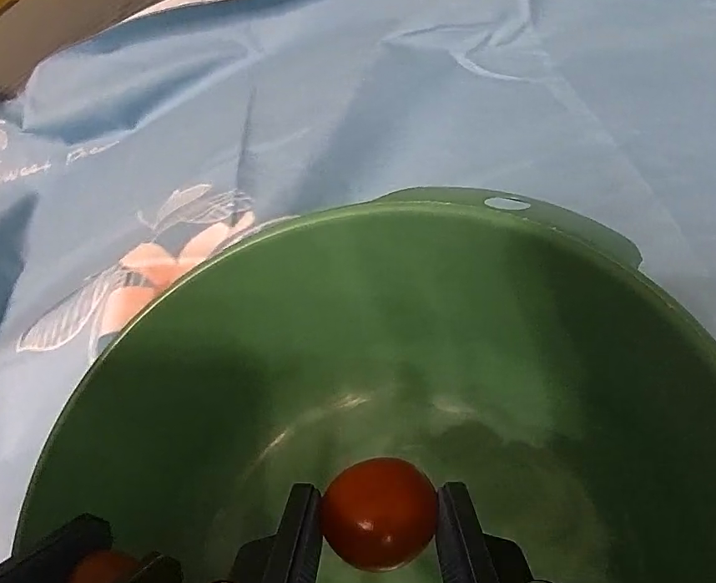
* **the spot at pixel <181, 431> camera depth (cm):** 17.0
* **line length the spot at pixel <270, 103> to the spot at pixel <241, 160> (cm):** 6.8
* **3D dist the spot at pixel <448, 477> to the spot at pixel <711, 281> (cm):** 13.6
